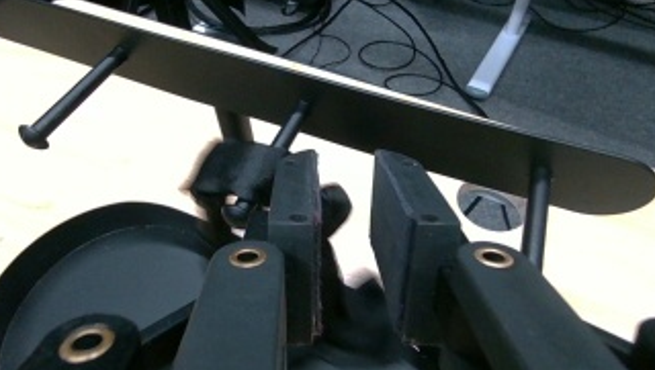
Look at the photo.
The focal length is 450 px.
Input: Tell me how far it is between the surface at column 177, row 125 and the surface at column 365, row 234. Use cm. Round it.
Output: 19 centimeters.
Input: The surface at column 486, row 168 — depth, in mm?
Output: 122 millimeters.
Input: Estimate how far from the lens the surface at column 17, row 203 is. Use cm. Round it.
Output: 33 centimeters.
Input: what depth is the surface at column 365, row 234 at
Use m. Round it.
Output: 0.32 meters.
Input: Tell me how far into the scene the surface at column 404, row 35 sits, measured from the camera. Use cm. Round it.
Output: 153 centimeters.
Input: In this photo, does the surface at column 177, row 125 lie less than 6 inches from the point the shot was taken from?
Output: No.
